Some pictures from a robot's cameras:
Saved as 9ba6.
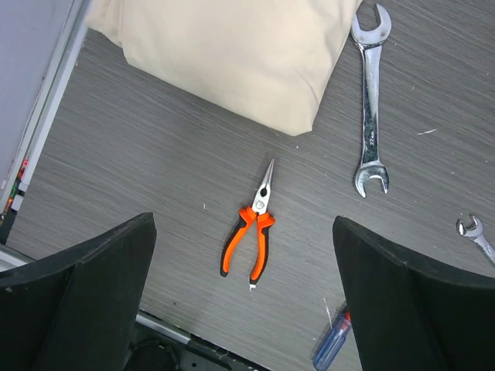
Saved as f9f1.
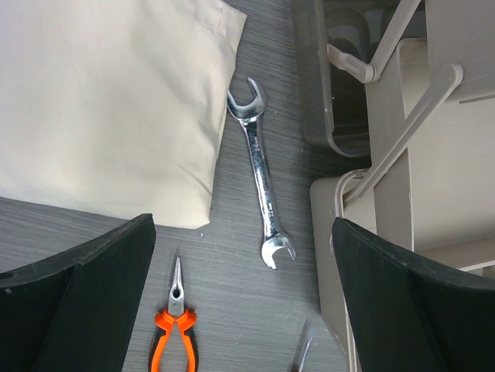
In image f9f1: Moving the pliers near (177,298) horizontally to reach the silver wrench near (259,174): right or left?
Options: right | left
right
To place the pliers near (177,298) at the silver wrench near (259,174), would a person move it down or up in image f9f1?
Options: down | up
up
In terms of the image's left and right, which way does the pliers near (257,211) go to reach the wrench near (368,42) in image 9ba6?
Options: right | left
right
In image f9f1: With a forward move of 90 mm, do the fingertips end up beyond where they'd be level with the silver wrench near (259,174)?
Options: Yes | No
No
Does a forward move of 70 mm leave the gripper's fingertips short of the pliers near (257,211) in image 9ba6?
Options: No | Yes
Yes
